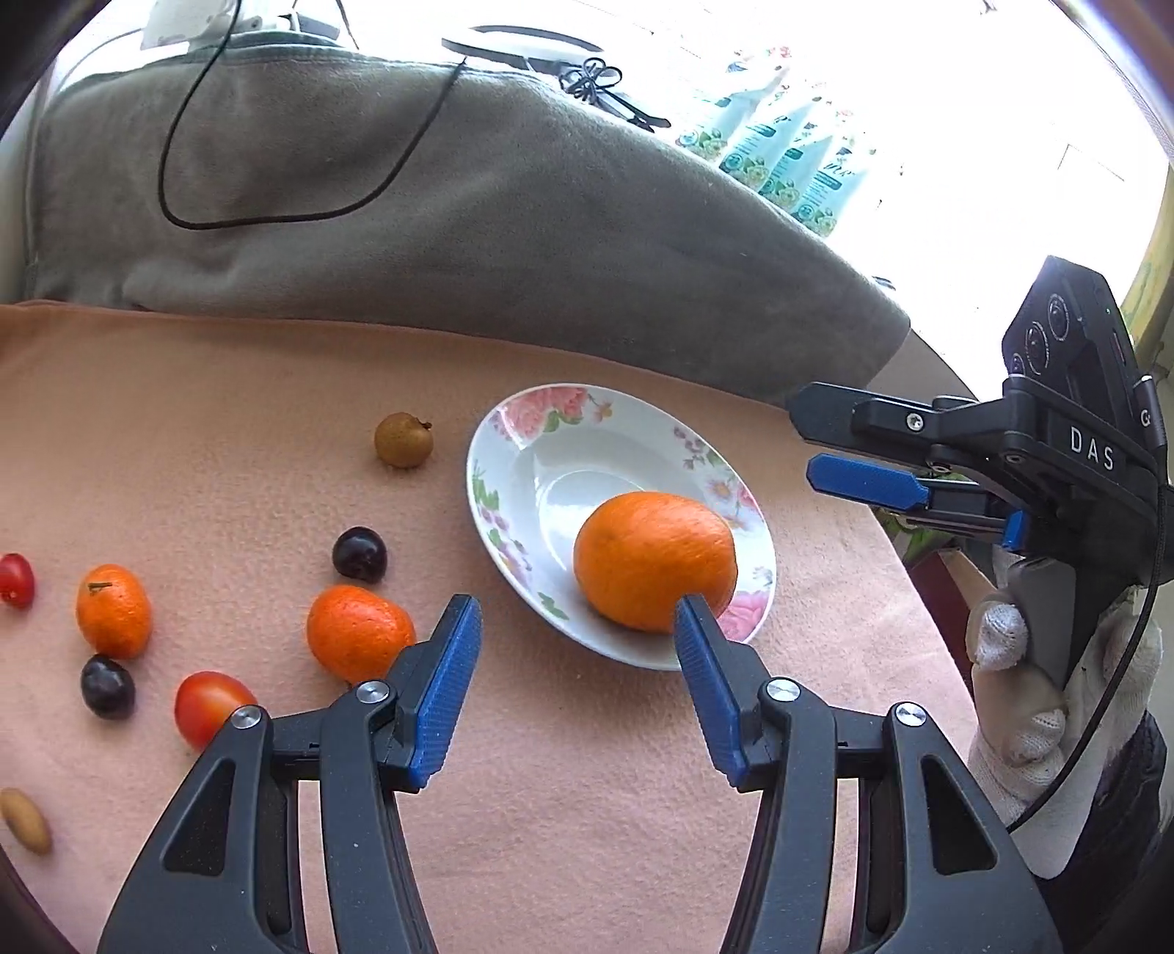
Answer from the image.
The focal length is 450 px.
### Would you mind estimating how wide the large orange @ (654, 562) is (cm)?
about 6.9 cm

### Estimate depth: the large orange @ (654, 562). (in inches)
about 6.3 in

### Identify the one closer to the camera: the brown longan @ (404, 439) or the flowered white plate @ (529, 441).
the brown longan

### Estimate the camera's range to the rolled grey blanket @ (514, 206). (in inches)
about 8.7 in

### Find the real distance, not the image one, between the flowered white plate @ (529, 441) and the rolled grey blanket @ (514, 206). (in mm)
about 138 mm

